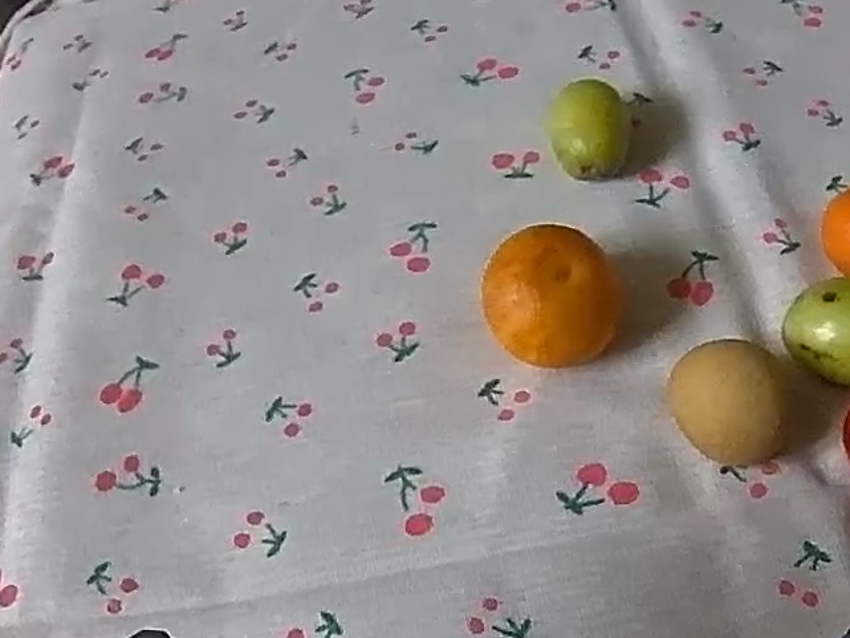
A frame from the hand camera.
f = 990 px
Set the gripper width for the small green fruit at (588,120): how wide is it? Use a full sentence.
To grasp the small green fruit at (588,120), the gripper must open about 2.4 cm.
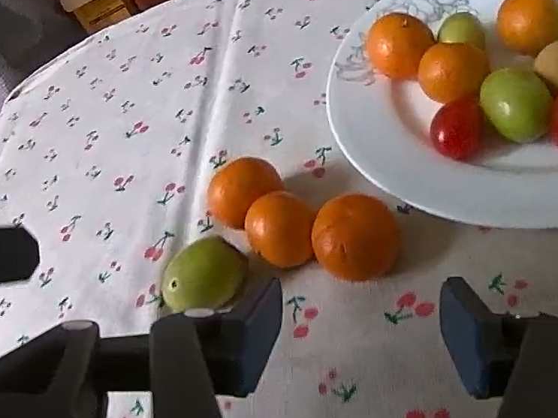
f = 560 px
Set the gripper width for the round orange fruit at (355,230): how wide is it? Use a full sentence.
To grasp the round orange fruit at (355,230), the gripper must open about 3.3 cm.
